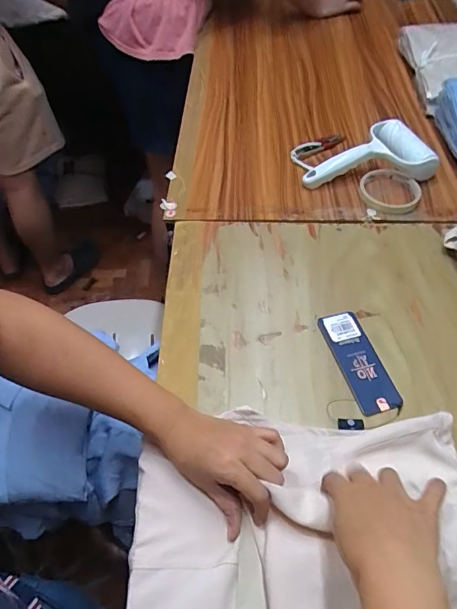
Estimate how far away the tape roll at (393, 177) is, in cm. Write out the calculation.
Opposite edges: (359, 192), (421, 192)
Real size: about 9.0 cm
Size in the image = 421 - 359 = 62 px
Focal length: about 440 px
Depth = focal length * real size / size in the image = 440 * 9.0 / 62 = 63.9 cm
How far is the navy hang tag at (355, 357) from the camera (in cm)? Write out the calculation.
Opposite edges: (332, 314), (385, 412)
Real size: about 11.9 cm
Size in the image = sqrt((385 - 332)^2 + (412 - 314)^2) = 111 px
Depth = focal length * real size / size in the image = 440 * 11.9 / 111 = 47.2 cm
